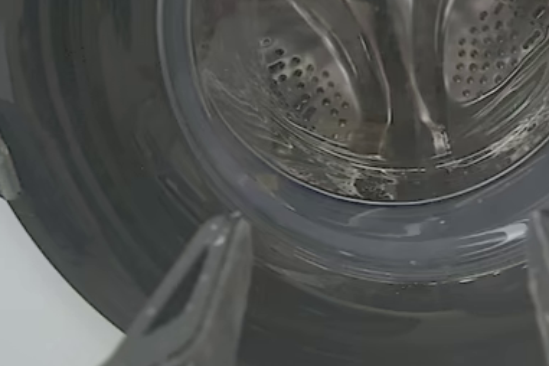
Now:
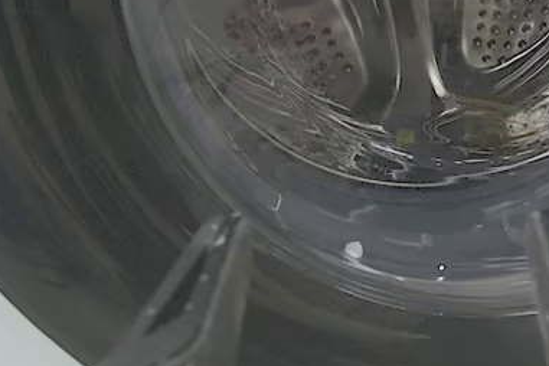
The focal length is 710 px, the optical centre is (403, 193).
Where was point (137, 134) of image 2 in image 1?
[177, 170]
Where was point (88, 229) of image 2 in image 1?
[142, 242]
